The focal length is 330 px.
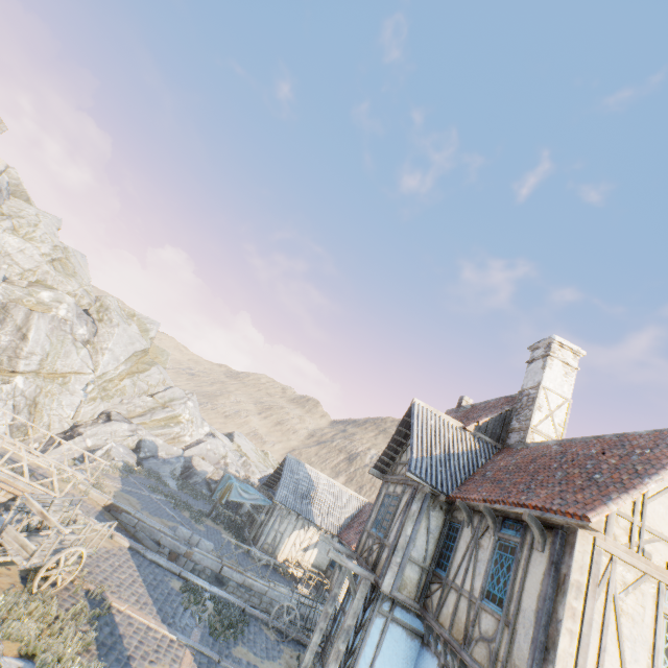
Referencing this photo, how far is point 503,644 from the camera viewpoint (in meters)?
6.14

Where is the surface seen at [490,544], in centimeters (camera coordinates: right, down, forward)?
(366, 493, 783)

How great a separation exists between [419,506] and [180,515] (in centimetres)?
1782

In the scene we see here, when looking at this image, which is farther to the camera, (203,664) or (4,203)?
(4,203)

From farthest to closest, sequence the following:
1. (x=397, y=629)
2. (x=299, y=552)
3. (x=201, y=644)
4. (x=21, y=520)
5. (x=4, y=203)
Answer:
(x=4, y=203) > (x=299, y=552) > (x=21, y=520) > (x=201, y=644) > (x=397, y=629)

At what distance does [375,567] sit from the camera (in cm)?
1022

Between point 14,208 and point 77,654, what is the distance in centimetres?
3702

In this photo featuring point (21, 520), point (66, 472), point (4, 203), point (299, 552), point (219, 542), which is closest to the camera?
point (21, 520)

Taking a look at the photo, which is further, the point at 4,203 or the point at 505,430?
the point at 4,203

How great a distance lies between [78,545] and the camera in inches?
357

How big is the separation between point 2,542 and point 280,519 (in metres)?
16.7

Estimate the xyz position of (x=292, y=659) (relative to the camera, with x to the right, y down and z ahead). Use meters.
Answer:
(-1.51, 11.87, 12.20)

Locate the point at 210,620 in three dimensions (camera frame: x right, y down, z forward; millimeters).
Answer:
(-4235, 9811, 11438)

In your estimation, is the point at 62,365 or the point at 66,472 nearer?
the point at 66,472

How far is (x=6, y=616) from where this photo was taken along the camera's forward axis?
7371 millimetres

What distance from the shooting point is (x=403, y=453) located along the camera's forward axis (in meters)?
13.4

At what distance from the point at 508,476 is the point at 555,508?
3.48 metres

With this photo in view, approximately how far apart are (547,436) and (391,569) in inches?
284

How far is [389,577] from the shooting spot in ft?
30.5

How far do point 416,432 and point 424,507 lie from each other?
2.47m

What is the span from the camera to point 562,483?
7238mm

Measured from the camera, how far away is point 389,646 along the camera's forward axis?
9.18 meters

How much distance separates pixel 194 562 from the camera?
16.7 meters
